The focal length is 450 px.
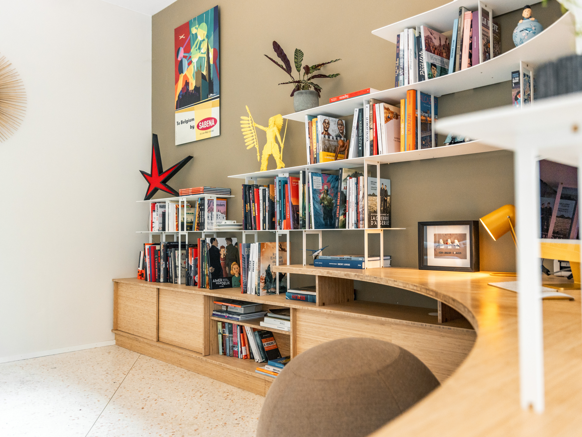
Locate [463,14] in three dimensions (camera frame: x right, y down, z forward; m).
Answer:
(0.75, -0.89, 1.93)

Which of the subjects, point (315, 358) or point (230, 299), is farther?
point (230, 299)

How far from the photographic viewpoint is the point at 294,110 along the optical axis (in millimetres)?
3050

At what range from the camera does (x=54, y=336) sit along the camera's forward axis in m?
3.74

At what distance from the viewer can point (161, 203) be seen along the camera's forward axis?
401cm

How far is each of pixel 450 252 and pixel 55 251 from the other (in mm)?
3195

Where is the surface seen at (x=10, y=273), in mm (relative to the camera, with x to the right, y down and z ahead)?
(-2195, 433, 3573)

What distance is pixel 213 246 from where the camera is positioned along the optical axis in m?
3.21

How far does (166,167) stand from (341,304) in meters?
2.58

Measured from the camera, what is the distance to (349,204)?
94.6 inches

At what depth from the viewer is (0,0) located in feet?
11.8

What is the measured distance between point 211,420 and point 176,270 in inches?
58.8

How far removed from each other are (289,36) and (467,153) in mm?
1601

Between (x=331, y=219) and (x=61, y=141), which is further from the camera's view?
(x=61, y=141)

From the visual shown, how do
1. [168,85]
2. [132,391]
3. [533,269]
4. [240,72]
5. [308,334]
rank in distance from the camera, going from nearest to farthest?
[533,269]
[308,334]
[132,391]
[240,72]
[168,85]

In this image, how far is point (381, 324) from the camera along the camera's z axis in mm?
1996

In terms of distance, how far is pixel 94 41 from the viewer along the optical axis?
4079mm

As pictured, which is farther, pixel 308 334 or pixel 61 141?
pixel 61 141

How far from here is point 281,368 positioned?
249 centimetres

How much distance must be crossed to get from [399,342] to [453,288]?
49cm

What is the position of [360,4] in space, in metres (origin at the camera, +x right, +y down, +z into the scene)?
(0.42, -1.27, 2.64)

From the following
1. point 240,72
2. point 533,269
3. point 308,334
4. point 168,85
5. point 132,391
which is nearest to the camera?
point 533,269

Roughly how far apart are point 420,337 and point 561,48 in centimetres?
122
